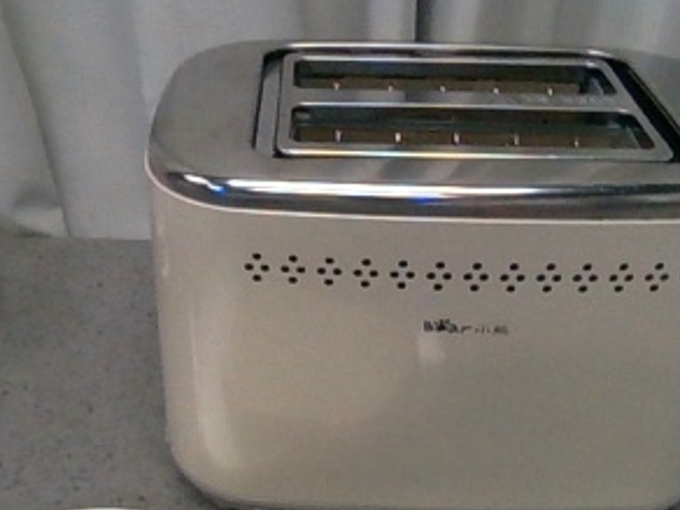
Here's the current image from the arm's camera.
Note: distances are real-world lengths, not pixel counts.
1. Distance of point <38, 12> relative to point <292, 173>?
Estimated: 323 mm.
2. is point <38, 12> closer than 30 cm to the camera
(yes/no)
No
